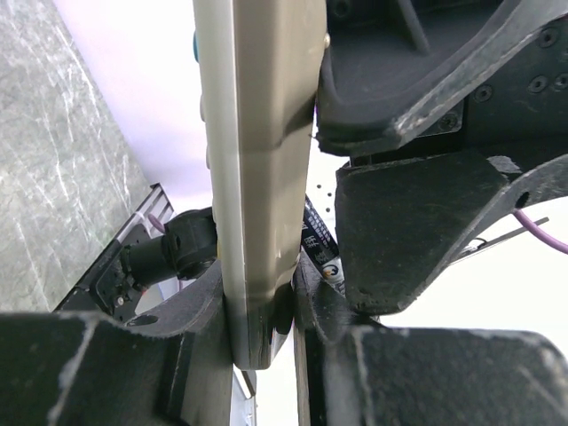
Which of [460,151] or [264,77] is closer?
[264,77]

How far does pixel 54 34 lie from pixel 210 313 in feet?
2.107

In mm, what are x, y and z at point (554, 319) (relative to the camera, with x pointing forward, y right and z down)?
(913, 722, 278)

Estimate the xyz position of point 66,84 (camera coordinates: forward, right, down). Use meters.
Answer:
(0.516, -0.326, -0.196)

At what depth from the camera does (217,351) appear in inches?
3.43

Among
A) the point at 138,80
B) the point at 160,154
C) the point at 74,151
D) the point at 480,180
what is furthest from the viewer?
the point at 160,154

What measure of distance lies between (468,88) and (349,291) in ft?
0.164

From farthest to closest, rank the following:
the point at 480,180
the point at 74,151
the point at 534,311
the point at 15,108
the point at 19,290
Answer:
the point at 534,311, the point at 74,151, the point at 15,108, the point at 19,290, the point at 480,180

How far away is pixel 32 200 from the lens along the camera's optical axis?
359 millimetres

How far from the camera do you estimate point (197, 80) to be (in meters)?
0.678

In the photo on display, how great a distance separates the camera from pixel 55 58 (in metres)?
0.512

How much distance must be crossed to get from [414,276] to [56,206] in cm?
42.6

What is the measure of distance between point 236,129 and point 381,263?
48 mm

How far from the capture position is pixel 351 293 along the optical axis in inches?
3.22

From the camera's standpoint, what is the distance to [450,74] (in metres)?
0.062

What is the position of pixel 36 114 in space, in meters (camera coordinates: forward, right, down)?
(0.419, -0.300, -0.123)

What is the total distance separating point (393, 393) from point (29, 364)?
0.113 ft

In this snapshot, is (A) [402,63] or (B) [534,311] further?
(B) [534,311]

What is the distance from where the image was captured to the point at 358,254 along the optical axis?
91 mm

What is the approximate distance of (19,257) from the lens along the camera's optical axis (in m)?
0.317

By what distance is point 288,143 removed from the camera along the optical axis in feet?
0.243

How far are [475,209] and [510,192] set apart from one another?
2.2 cm

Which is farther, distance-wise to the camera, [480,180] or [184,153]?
[184,153]
